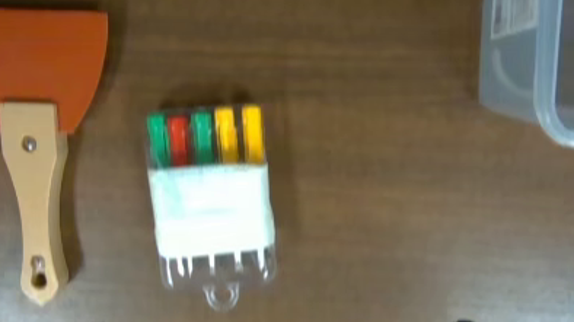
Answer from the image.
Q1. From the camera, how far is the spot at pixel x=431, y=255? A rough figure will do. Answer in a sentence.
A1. The camera is 0.31 m from the spot at pixel x=431, y=255.

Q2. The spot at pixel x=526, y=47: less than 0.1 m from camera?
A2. no

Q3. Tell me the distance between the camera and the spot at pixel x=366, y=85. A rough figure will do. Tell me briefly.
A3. Roughly 0.29 m.

